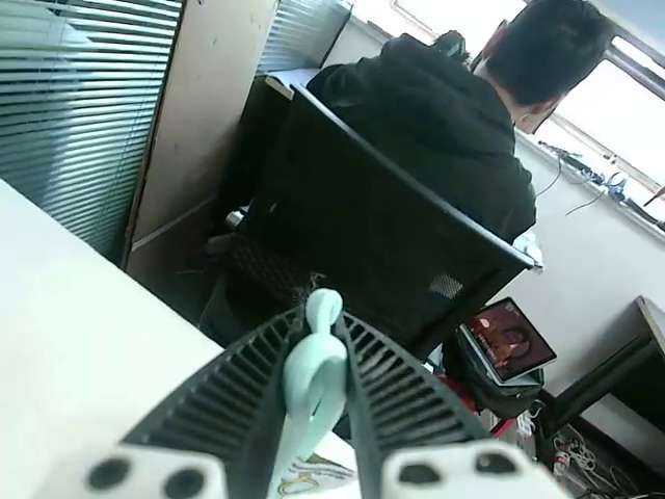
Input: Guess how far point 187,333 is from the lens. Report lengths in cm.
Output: About 54.7 cm.
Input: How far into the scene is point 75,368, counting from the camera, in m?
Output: Roughly 0.450 m from the viewpoint.
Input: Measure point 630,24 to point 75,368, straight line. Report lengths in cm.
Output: That's roughly 196.5 cm.
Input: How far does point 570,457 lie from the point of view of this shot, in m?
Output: It's 2.053 m away.
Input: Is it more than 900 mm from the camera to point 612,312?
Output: yes
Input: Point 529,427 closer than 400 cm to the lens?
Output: yes
